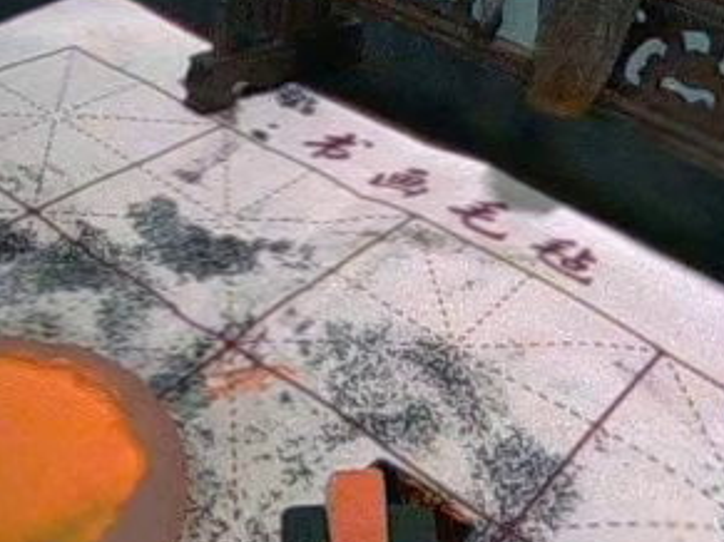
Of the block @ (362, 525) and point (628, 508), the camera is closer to the block @ (362, 525).
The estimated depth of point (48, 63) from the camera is 437 mm.
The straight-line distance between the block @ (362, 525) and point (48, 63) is 341 mm.
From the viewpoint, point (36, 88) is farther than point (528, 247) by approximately 57 mm.
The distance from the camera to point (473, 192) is 386 mm.
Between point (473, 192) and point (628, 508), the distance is 153 mm.
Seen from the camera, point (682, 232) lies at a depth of 381 mm.
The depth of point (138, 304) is 312 mm.
